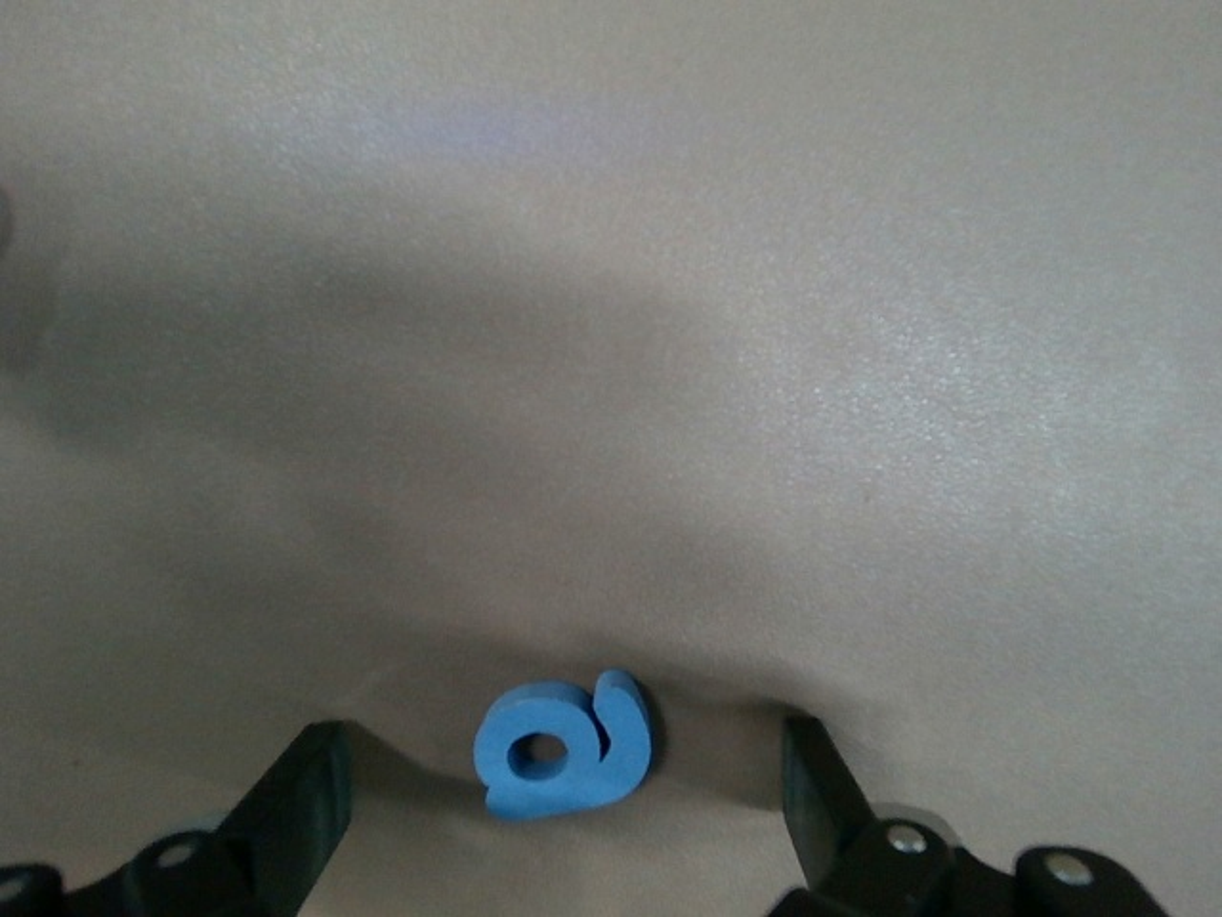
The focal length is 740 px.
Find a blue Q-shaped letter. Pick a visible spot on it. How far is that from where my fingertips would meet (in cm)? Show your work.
Where the fingertips would meet: at (566, 730), depth ≈ 16.4 cm
Blue Q-shaped letter: at (600, 768), depth ≈ 13.7 cm
Forward = object depth − fingertip depth = 13.7 − 16.4 = -2.7 cm
Right of the fingertips ≈ 0.8 cm
Down from the fingertips ≈ -0.3 cm
Straight-line distance = √(forward² + right² + down²) = √((-2.7)² + 0.8² + (-0.3)²) = 2.8 cm
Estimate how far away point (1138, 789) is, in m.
0.145
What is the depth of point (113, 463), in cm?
13.8
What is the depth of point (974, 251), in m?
0.131
